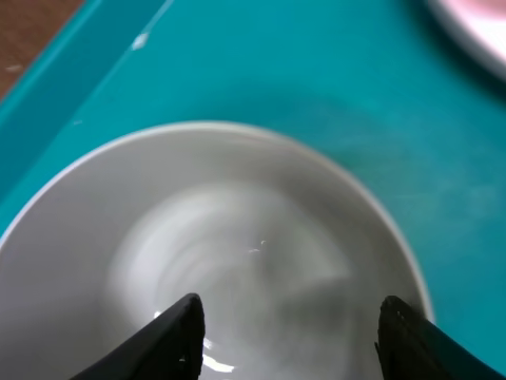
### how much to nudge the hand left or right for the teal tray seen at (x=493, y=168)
Right: 81 mm

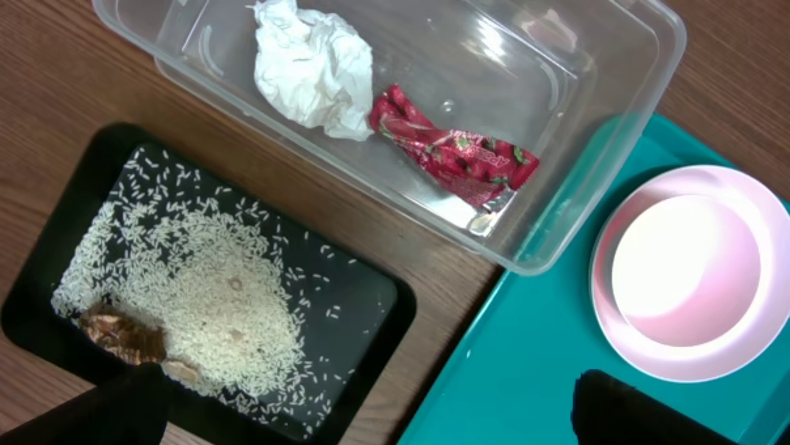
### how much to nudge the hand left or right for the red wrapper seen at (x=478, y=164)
Right: 76 mm

